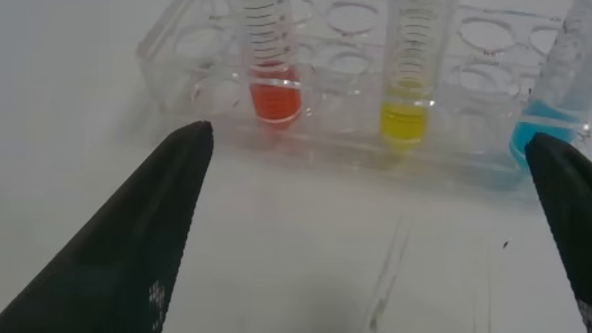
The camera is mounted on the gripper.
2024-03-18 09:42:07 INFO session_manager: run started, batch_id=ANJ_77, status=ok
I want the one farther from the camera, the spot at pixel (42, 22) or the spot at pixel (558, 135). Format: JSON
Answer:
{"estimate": "spot at pixel (42, 22)"}
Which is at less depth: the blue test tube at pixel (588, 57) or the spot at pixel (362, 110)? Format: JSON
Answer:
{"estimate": "blue test tube at pixel (588, 57)"}
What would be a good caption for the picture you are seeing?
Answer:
A robot gripper faces a clear rack of tubes with colorful contents.
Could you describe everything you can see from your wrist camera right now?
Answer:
A clear plastic rack stands on a pale surface, holding transparent tubes with red, yellow and blue contents at the bottom. Two dark gripper fingers reach in from the left and right edges. The surface in front of the rack is mostly bare, with a few faint streaks and a small dark mark.
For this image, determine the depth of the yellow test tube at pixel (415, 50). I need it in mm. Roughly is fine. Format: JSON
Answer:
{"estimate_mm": 201}
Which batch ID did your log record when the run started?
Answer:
ANJ_77
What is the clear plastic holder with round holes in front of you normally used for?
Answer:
It is normally used to hold test tubes upright.
